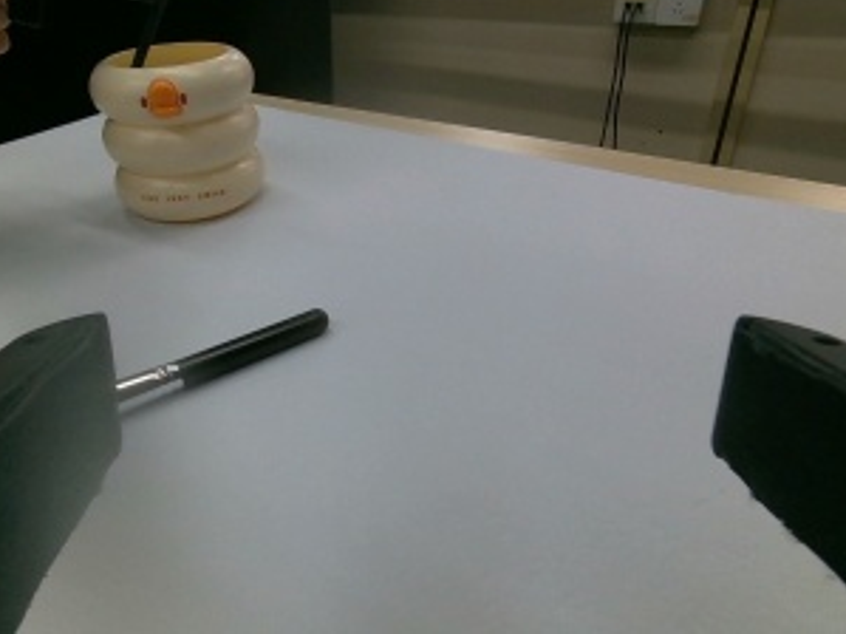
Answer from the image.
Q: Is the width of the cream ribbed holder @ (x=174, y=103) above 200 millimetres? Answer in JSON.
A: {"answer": false}
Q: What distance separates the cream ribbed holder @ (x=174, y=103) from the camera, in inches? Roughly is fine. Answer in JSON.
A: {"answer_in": 14}
